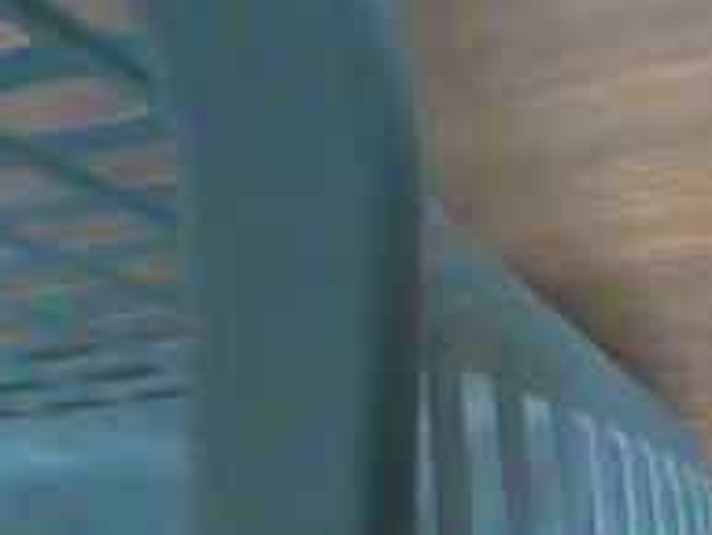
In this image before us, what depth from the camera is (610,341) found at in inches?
14.55

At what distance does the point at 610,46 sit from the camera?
38.9 centimetres

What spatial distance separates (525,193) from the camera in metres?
0.395

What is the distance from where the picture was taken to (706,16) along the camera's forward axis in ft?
1.225

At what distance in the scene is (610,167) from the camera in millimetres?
381

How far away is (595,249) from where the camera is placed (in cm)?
37.7
